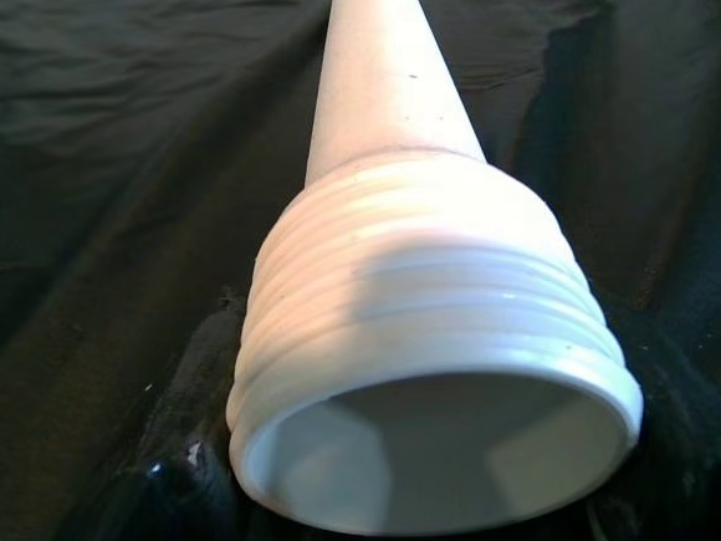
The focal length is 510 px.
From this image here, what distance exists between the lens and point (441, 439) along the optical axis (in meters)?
0.073

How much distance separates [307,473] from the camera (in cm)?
6.7

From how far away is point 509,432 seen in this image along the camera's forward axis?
7.0 cm

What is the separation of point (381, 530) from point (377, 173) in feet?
0.158

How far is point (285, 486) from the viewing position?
6.5 centimetres

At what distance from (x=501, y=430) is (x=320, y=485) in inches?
1.03

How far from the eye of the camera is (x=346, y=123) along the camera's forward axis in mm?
87

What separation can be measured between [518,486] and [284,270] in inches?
1.68

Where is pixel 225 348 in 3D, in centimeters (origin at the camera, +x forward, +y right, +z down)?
(6.8, -1.8, 1.1)

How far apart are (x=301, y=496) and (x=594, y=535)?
3.8cm

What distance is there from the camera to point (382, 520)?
70 millimetres

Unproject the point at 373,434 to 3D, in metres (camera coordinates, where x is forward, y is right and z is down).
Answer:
(0.074, 0.002, 0.024)

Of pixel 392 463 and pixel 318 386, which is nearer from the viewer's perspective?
pixel 318 386

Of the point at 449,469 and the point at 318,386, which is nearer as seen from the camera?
the point at 318,386

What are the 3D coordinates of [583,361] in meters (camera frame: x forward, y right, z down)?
(0.052, 0.024, 0.010)

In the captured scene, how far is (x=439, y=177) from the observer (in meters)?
0.061

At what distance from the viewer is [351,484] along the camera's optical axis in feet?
0.230

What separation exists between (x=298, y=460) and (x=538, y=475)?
0.032 meters

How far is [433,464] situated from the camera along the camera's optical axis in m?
0.073

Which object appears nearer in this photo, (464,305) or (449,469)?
(464,305)
